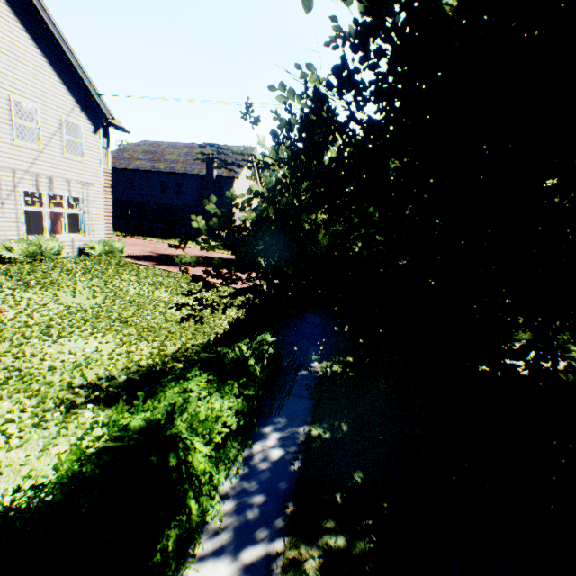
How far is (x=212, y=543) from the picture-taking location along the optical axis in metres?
3.54

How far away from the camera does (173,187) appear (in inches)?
1297

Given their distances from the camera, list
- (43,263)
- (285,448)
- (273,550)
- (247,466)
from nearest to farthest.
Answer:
(273,550) → (247,466) → (285,448) → (43,263)

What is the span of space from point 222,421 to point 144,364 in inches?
164

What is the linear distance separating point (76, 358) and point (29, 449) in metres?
2.59

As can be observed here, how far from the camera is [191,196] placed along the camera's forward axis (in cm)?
3275

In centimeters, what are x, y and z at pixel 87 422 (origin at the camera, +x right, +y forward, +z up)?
(-347, 500, -233)

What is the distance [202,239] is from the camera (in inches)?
1264

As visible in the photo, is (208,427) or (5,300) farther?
(5,300)

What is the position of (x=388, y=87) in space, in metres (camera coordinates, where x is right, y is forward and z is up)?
(0.56, 1.61, 1.12)

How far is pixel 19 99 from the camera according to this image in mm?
10742

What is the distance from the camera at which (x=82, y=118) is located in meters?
13.3

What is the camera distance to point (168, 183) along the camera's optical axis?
3294 centimetres

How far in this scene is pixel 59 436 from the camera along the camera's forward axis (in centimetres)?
461

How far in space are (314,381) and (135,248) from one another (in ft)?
60.2

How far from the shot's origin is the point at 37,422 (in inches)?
184

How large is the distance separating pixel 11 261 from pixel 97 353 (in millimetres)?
7436

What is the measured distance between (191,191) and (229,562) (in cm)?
3411

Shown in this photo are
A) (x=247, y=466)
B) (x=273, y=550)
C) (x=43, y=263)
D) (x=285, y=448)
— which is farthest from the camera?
(x=43, y=263)

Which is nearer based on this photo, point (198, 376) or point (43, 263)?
point (198, 376)

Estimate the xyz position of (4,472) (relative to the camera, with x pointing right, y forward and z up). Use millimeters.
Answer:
(-3854, 3922, -2506)

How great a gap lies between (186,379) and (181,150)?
38.0m

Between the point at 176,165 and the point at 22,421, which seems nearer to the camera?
the point at 22,421
